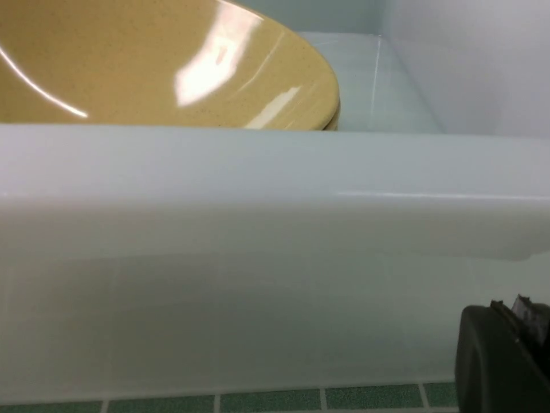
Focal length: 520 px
When the spot at pixel (428, 101) and the spot at pixel (75, 71) are compared by distance to the camera, the closer is the spot at pixel (75, 71).
When the spot at pixel (197, 314) and the spot at pixel (374, 235) are compared by distance to the camera, the closer is the spot at pixel (374, 235).
In camera coordinates, the spot at pixel (87, 103) has a depth of 33.2 cm.
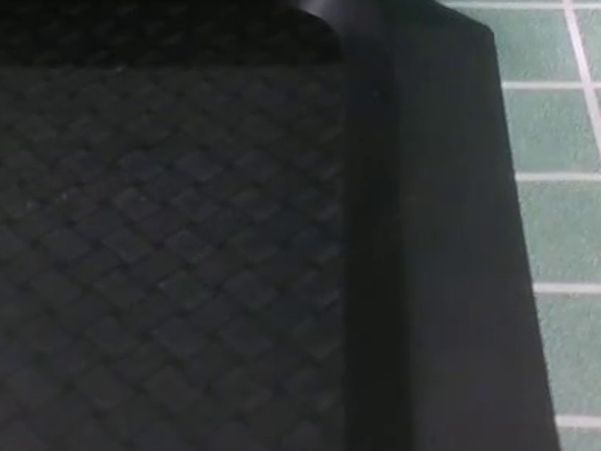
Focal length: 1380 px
When the spot at pixel (8, 445) and the spot at pixel (81, 86) are compared by distance to the camera, the closer is the spot at pixel (8, 445).
In camera coordinates, the spot at pixel (565, 425) has a depth of 29.6 cm.
